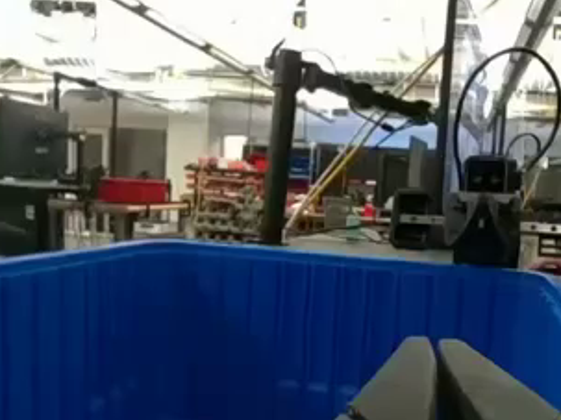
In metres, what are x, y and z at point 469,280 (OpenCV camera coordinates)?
(0.127, 0.047, 0.387)

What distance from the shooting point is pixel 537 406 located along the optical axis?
0.071 m

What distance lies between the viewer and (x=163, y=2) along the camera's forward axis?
509.2 cm

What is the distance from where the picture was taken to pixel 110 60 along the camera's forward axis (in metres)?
5.246

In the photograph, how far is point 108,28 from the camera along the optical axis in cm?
521.4

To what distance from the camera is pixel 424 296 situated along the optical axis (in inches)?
15.63

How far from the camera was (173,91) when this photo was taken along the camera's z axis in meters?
5.325

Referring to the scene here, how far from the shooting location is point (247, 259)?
0.442 metres

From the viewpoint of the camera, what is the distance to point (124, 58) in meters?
5.256

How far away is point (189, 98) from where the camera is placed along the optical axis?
17.519 ft
